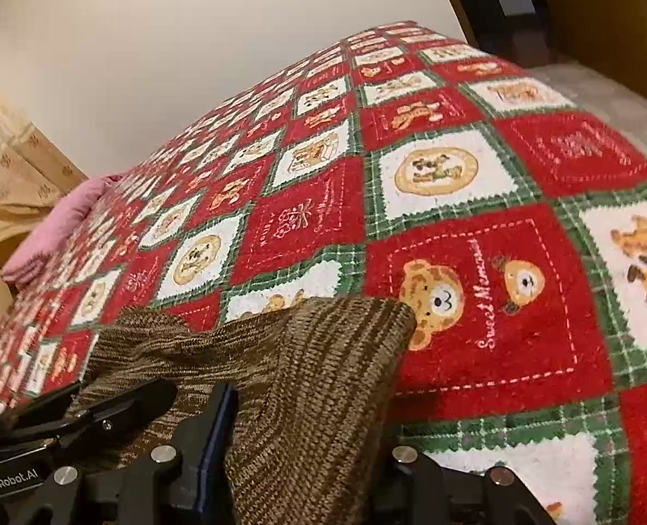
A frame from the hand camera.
**Question:** What is the distance between the pink pillow near <61, 223> and the point at <488, 228>, measured point to point? In centimetres, please. Roughly is fine. Write numbers in words.
**Answer:** one hundred forty-eight centimetres

**Question:** Which is more close to camera, the point at <278, 488> or the pink pillow near <61, 223>?
**Answer:** the point at <278, 488>

**Question:** In three-dimensional space, how far apart are the point at <542, 254> and the point at <409, 360>? In centimetres, please. Roughly is fine. Write numbers in words.
**Answer:** seven centimetres

**Question:** Depth estimate for the point at <235, 23>, please. In centimetres, please. Roughly is fine. Write numbers in words.
**Answer:** one hundred forty-nine centimetres

